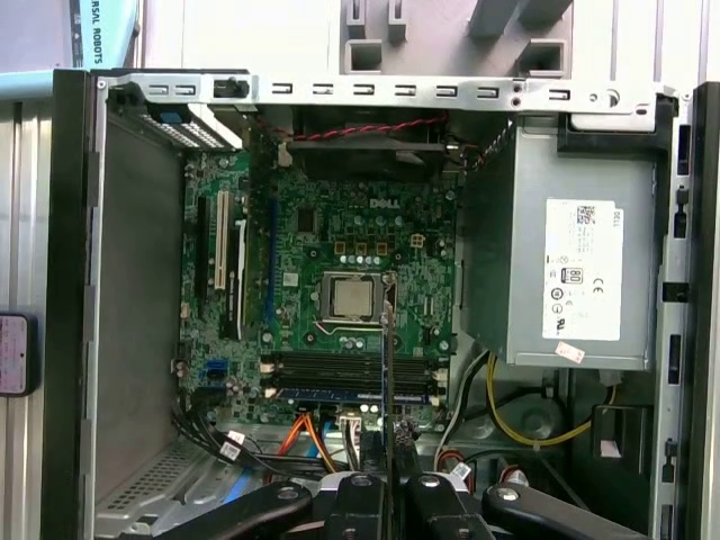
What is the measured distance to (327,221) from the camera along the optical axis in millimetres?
395

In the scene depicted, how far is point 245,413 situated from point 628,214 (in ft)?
1.093

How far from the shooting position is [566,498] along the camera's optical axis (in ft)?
1.094

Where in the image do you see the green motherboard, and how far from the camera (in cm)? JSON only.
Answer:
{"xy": [315, 225], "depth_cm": 39.5}

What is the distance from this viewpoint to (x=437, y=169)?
346mm

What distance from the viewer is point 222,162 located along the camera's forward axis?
396 millimetres

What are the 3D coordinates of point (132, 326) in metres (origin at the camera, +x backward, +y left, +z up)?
(-0.326, 0.166, -0.037)

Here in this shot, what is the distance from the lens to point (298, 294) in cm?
39.6

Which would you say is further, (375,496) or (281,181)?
(281,181)

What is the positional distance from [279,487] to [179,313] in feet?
1.080

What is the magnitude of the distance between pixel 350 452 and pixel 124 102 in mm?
296

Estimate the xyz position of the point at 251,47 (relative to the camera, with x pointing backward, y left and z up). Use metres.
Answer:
(-0.410, 0.099, 0.211)

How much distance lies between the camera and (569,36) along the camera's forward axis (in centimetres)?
39.5

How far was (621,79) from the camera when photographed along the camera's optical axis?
396mm

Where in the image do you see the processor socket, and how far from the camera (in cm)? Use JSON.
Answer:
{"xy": [349, 295], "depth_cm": 38.9}

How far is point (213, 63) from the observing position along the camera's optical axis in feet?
1.348

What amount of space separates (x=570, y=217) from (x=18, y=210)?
47.5 cm

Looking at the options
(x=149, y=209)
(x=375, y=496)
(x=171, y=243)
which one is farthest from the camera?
(x=171, y=243)

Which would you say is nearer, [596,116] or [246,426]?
[596,116]
